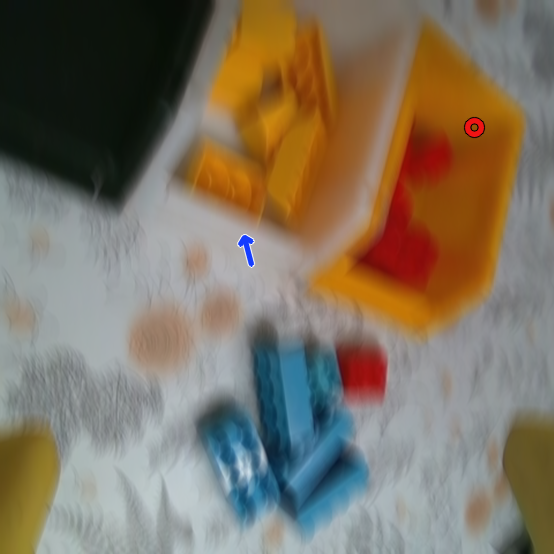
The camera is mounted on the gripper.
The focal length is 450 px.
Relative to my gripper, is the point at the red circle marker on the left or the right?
Right.
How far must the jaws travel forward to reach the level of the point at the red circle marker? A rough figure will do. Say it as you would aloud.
Two hundred ninety-four millimetres.
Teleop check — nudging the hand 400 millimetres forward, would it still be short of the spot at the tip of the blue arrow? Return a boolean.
False
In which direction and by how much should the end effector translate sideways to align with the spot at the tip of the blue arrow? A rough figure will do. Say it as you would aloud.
Left by eighteen millimetres.
